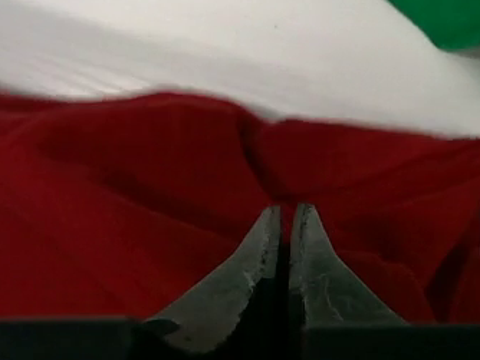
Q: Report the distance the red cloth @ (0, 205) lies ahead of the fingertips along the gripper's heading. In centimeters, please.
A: 6.1 cm
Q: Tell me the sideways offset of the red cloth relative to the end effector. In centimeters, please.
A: Left: 13.5 cm
